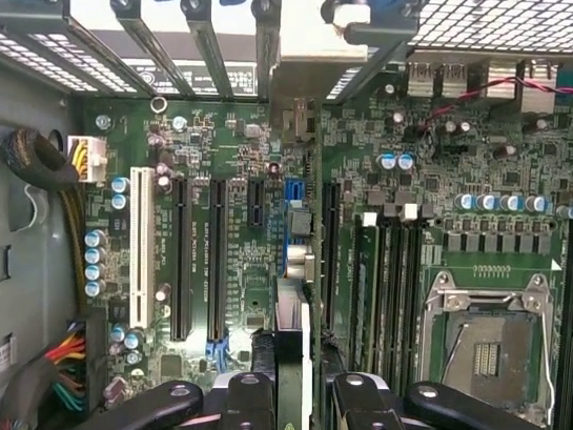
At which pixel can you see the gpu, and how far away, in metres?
[293,369], 0.124 metres

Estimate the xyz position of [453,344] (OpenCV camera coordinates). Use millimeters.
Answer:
(96, 75, 240)

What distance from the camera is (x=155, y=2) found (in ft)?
0.38

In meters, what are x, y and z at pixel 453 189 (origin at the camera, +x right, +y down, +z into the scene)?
(0.094, -0.014, 0.236)

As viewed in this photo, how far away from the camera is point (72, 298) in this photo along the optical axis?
224 mm

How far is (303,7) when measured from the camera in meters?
0.12

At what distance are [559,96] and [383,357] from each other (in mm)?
177

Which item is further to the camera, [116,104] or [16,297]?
[116,104]

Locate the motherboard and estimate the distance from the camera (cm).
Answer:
[219,140], 22.7 cm

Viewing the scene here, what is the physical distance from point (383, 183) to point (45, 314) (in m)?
0.19

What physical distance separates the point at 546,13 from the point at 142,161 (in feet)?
0.64

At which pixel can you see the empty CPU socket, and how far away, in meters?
(488,349), 0.243 meters

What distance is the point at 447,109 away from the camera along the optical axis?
232 mm

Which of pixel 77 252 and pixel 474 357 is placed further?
pixel 474 357

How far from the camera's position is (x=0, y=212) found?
16.4 cm

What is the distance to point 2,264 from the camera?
166mm

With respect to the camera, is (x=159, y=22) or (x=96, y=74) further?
(x=96, y=74)

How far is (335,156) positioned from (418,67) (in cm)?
6.1

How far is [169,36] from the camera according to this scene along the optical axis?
0.440ft

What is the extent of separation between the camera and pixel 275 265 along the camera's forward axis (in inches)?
9.20
